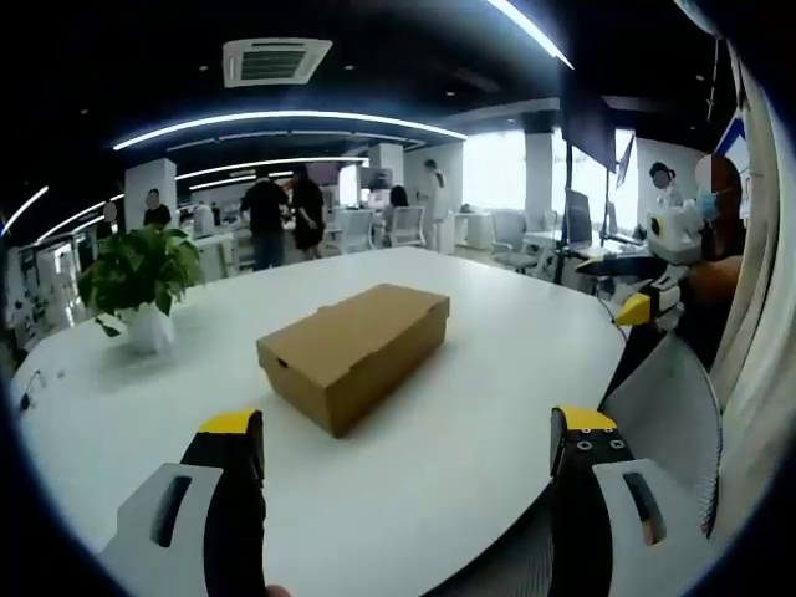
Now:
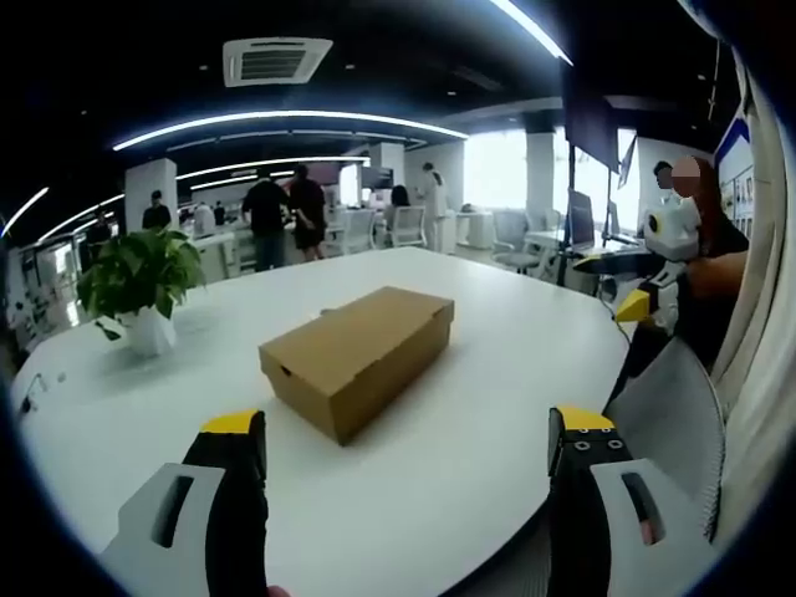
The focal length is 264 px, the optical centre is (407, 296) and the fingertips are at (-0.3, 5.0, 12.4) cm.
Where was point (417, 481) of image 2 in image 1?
[412, 474]
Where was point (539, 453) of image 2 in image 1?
[537, 447]
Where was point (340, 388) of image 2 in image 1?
[335, 380]
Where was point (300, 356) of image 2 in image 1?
[296, 349]
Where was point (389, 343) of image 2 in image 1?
[385, 337]
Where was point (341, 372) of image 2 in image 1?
[337, 364]
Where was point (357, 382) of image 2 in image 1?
[352, 374]
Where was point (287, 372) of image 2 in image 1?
[284, 364]
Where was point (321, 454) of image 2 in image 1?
[317, 447]
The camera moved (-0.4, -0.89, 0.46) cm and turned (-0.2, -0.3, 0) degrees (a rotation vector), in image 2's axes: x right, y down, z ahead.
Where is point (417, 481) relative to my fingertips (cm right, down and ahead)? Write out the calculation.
Match in image 1: (412, 474)
Lens distortion: too large to triangulate
Depth by eye ≈ 23.3 cm
Right of the camera ≈ 1.0 cm
Down from the camera ≈ 20.0 cm
Offset = (right, down, depth) - fingertips = (1.0, 20.0, 23.3) - (-0.3, 5.0, 12.4) = (1.3, 15.0, 10.9) cm
Between the fingers? no
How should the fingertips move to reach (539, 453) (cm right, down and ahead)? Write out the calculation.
Match in image 1: (537, 447)
Lens distortion: too large to triangulate
Depth by eye ≈ 25.0 cm
Right of the camera ≈ 16.0 cm
Down from the camera ≈ 19.1 cm
Offset = (right, down, depth) - fingertips = (16.0, 19.1, 25.0) - (-0.3, 5.0, 12.4) = (16.3, 14.1, 12.6) cm
Between the fingers? no
